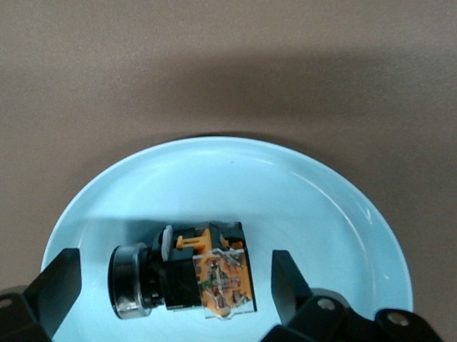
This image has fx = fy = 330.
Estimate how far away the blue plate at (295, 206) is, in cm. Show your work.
Actual span ≈ 16.9 cm
Edge pixels: (49, 239), (395, 239)
Span in pixels = 395 − 49 = 346 px
Depth = focal length × actual span / span in pixels = 330 × 16.9 / 346 = 16.1 cm
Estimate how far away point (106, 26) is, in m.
0.15
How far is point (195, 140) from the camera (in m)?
0.15
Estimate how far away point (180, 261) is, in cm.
14.7
